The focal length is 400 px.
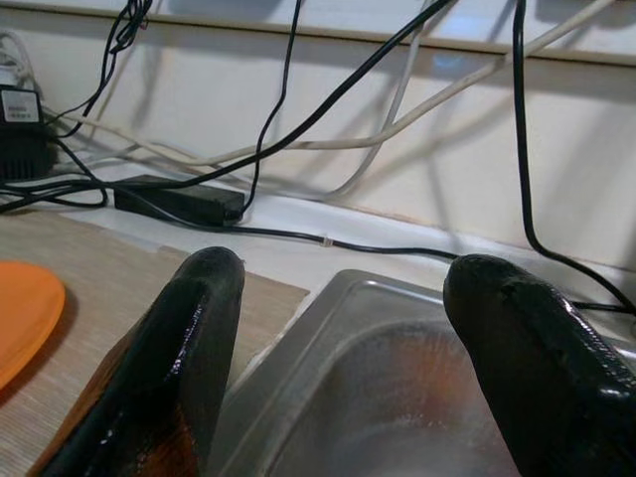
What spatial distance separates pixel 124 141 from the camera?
0.49 m

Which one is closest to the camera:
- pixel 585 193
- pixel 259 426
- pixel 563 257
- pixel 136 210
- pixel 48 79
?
pixel 259 426

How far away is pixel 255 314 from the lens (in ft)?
0.91

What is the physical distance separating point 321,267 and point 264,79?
0.21m

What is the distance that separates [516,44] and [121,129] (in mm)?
430

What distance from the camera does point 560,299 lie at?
2.83 inches

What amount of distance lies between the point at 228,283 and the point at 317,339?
0.18m

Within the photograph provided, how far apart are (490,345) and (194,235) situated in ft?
1.18

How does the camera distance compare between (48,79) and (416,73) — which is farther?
(48,79)

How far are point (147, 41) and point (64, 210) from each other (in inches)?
8.44

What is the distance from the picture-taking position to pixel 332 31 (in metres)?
0.36

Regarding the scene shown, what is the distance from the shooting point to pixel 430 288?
1.159 ft

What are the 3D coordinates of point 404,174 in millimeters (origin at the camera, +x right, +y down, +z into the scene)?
(88, -58, 402)

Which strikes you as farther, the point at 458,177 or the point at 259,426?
the point at 458,177

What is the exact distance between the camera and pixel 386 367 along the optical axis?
28.5 centimetres

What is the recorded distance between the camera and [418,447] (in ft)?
1.05

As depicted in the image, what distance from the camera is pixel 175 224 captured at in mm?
424

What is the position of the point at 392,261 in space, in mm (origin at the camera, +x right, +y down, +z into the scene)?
(74, 30, 396)

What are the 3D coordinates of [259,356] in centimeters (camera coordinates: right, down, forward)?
(-3.4, 7.4, 23.5)

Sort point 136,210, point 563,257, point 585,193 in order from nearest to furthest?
point 563,257
point 585,193
point 136,210

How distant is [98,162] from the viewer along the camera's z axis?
0.51 m

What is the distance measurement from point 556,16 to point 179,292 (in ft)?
1.14

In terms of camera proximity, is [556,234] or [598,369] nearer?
[598,369]
